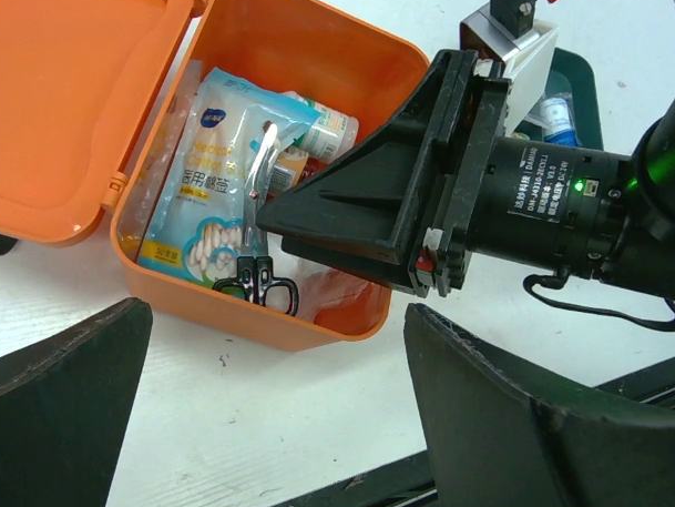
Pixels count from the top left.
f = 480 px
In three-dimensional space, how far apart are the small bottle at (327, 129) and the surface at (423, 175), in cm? 19.8cm
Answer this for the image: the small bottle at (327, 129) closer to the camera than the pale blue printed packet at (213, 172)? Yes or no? no
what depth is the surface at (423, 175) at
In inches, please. 8.3in
